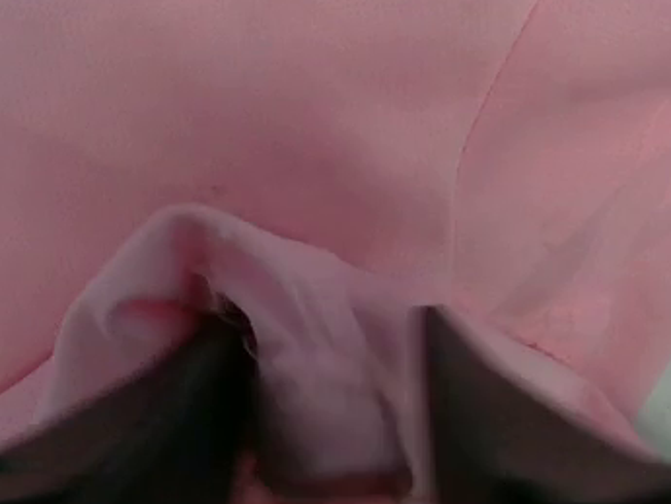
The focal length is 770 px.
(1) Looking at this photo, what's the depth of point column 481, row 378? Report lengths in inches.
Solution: 4.0 in
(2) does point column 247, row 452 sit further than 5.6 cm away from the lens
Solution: yes
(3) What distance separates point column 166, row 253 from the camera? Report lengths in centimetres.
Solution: 13.8 cm
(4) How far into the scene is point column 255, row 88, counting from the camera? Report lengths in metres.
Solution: 0.171 m
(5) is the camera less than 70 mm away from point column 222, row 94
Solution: no
